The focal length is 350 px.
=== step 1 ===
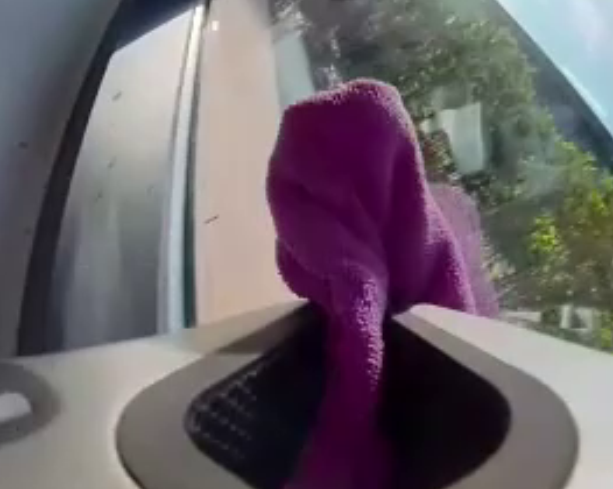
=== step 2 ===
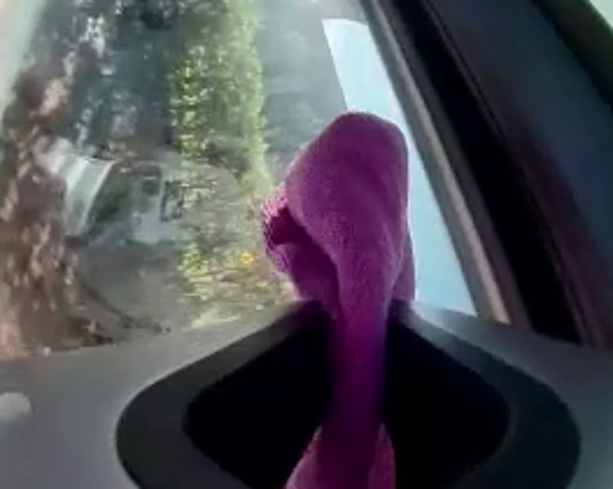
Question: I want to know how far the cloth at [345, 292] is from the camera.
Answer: 4.1 inches

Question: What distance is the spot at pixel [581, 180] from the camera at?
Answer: 5.9 inches

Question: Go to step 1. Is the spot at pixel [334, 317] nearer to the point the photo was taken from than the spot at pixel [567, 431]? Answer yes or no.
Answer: no

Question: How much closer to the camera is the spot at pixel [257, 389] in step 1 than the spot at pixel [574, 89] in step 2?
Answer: 2.8 inches

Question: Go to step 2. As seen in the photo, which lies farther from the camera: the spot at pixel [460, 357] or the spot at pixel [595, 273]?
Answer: the spot at pixel [595, 273]

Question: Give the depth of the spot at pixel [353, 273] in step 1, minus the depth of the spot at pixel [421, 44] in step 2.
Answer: -4.6 inches

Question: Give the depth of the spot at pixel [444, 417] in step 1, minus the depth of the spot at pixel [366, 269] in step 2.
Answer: -0.8 inches

